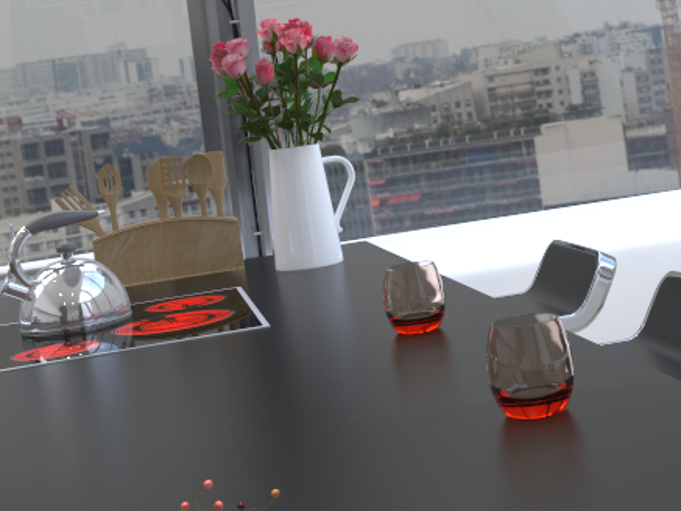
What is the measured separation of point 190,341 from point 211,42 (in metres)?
2.23

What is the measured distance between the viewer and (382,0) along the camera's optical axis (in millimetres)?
4676

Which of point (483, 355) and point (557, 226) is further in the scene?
point (557, 226)

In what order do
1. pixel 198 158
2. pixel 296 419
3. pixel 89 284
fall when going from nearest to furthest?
pixel 296 419 < pixel 89 284 < pixel 198 158

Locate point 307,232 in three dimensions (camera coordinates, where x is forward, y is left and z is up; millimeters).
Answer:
(3235, 74, 54)

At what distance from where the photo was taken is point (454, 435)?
1.50 m

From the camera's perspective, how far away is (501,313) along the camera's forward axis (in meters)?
2.24

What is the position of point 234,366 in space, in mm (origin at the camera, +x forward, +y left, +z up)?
(2121, 157, -165)

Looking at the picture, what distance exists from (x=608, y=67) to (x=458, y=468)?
148 inches

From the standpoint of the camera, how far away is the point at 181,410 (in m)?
1.86

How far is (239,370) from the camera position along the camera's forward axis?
2090mm

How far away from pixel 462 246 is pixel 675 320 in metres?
2.38

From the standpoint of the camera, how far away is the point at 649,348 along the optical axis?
92.8 inches

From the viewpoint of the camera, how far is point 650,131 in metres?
5.04

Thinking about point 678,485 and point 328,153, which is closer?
point 678,485

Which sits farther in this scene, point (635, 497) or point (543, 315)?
point (543, 315)

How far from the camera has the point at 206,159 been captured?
3455mm

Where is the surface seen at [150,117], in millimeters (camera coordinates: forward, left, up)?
(4685, 634, 464)

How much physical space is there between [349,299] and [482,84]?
2353 mm

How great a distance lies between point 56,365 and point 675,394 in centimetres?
120

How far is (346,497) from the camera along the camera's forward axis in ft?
4.38

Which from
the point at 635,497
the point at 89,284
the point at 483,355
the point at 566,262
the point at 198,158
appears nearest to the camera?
the point at 635,497

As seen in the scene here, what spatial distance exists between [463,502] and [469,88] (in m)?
3.70
